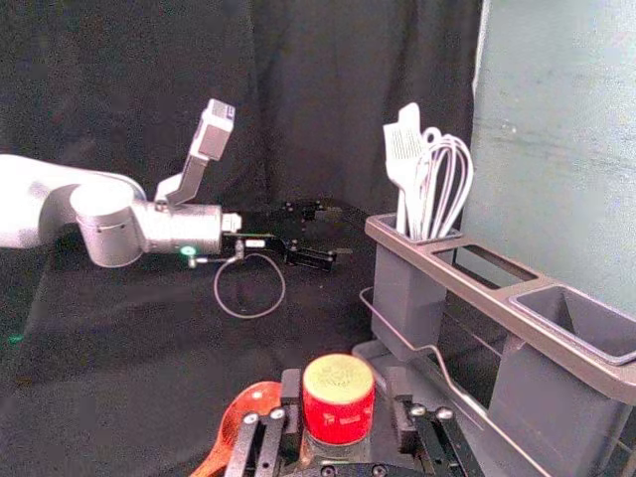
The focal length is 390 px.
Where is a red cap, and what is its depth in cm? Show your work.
Location: (336, 380)
Edges: (338, 354), (338, 443)
Size in the image = 443 - 354 = 89 px
True size ~ 3.5 cm
Depth = focal length * true size / size in the image = 390 * 3.5 / 89 = 15.3 cm
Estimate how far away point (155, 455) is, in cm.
31.7
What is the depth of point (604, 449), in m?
0.217
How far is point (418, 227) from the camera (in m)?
0.337
